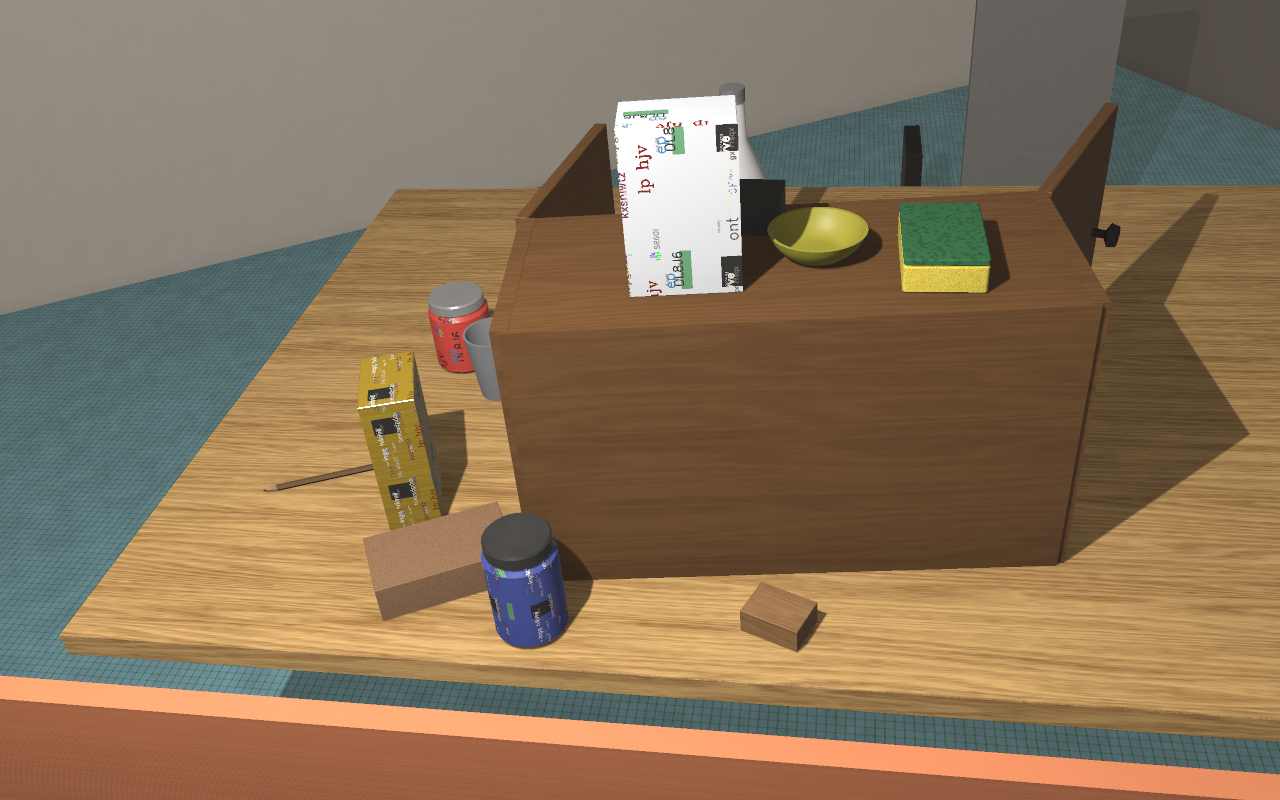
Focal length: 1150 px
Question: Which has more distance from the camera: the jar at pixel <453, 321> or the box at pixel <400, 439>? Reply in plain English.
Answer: Of the box at pixel <400, 439> and the jar at pixel <453, 321>, the one sitting further away is the jar.

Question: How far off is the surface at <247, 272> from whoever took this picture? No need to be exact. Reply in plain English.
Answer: The depth at the surface at <247, 272> is 3.64 meters.

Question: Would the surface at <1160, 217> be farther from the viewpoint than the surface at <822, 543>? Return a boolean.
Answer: True

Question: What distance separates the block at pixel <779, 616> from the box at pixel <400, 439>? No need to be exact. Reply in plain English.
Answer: The estimated distance from the box at pixel <400, 439> to the block at pixel <779, 616> is 0.41 meters.

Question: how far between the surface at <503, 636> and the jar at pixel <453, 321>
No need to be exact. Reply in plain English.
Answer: The straight-line distance between the surface at <503, 636> and the jar at pixel <453, 321> is 0.47 meters.

